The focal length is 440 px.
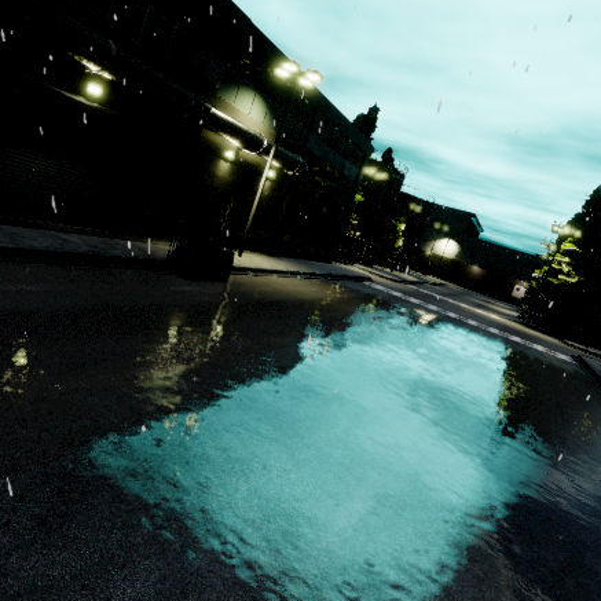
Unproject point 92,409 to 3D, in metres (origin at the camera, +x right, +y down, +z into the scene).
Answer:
(-2.70, 1.39, 5.57)

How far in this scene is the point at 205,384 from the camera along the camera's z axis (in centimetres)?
750

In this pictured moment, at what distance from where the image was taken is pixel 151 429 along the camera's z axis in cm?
566

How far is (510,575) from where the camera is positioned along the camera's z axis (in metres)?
5.74

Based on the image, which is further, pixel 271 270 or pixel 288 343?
pixel 271 270

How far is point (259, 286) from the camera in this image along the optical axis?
18.1 m

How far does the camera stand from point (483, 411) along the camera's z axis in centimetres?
1196

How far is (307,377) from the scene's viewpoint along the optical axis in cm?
967

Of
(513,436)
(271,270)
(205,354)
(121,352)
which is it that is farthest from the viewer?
(271,270)

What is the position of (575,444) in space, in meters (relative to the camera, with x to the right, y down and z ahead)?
(6.66, 3.47, 12.05)

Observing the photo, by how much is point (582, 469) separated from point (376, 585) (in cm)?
772

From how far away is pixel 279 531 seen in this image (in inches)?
191

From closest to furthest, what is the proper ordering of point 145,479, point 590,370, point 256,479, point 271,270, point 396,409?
point 145,479 < point 256,479 < point 396,409 < point 271,270 < point 590,370

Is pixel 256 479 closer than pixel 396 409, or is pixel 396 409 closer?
pixel 256 479

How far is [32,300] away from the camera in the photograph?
8.16 metres

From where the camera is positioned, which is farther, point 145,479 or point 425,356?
point 425,356

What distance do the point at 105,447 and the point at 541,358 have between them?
26.6m

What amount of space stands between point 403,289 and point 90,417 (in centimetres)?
3850

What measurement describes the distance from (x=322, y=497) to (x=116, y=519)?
256 centimetres

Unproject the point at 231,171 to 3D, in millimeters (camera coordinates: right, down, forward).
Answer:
(-3743, -6962, 22797)

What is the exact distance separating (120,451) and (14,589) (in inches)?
74.1

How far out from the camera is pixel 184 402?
6.65 metres

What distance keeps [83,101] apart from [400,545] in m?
15.5
